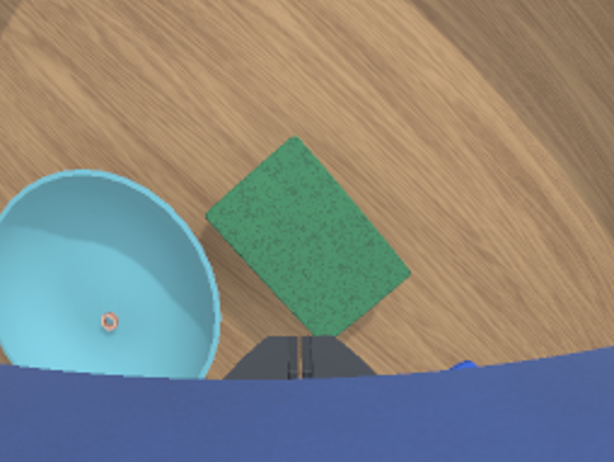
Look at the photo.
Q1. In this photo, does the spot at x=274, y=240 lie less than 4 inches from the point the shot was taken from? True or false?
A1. false

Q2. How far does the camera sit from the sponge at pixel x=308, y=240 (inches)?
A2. 8.6 inches

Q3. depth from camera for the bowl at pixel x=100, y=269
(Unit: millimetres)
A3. 241 millimetres

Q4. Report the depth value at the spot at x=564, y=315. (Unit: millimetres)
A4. 267 millimetres

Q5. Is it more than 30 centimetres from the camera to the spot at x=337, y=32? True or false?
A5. false

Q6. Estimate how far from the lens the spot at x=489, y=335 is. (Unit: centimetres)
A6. 26.5 centimetres

